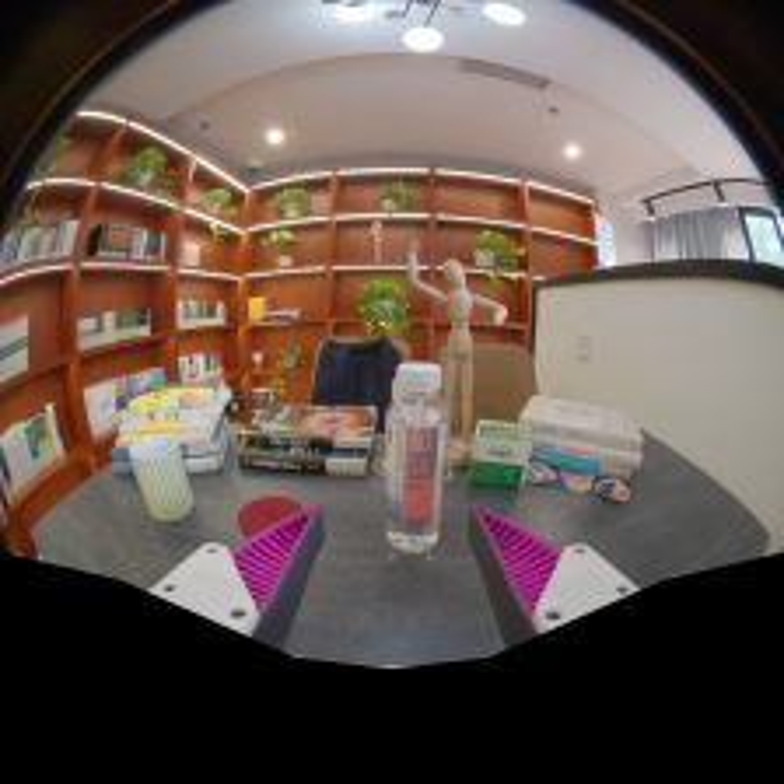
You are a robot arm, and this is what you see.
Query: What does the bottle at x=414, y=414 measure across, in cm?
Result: 4.9
